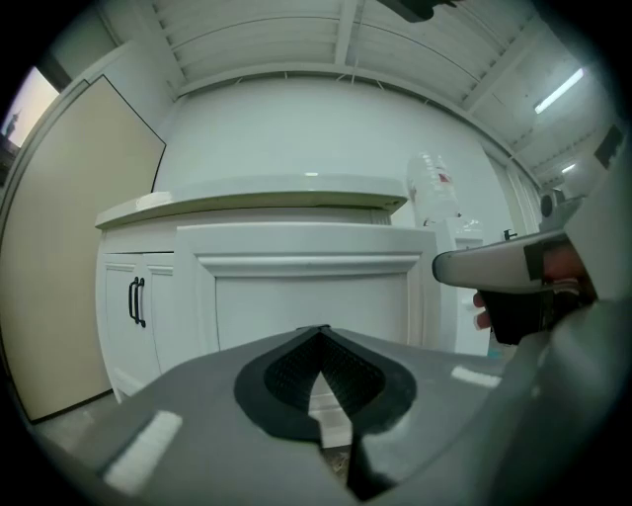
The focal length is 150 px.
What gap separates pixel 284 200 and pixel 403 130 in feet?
4.84

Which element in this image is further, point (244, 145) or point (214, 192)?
point (244, 145)

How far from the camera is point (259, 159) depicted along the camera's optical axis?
0.84 meters

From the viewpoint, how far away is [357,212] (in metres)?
0.31

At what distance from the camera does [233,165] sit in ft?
2.72

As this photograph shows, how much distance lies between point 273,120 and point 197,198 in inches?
45.51

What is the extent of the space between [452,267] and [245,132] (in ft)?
4.51

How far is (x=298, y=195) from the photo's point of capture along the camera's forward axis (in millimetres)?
267

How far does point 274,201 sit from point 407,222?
862 millimetres

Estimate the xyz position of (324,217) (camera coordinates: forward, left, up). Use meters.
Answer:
(0.302, -0.014, 0.073)

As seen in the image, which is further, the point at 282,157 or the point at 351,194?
the point at 282,157

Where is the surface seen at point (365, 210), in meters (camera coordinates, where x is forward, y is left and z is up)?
(0.314, -0.106, 0.094)

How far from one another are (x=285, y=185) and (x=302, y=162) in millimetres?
750

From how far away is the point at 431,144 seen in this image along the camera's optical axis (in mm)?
1004

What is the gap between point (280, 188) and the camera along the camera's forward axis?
0.26 m

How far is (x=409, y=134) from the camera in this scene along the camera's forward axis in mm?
993

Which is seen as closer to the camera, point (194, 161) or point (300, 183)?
point (300, 183)

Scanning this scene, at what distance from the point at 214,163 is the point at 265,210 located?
97.2 centimetres

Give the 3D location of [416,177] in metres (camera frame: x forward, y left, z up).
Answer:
(0.755, -0.601, 0.465)

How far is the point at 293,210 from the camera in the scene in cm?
29.7

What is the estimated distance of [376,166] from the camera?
2.931ft
